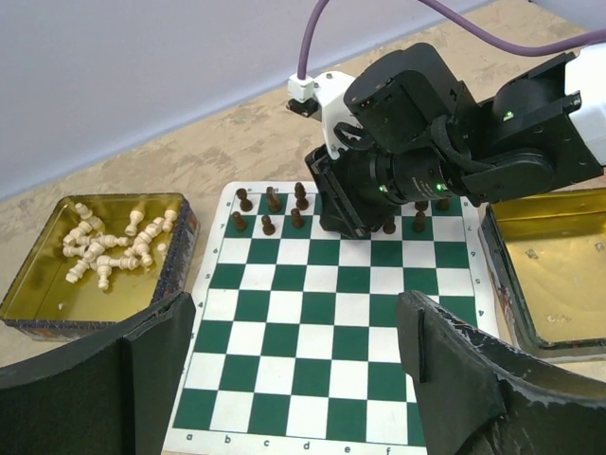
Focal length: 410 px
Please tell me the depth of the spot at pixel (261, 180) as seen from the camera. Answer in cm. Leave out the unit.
57.3
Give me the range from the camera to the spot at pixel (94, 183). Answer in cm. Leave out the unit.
61.4
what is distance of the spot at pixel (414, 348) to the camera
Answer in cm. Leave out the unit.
12.7
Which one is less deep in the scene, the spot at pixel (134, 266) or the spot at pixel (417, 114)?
spot at pixel (417, 114)
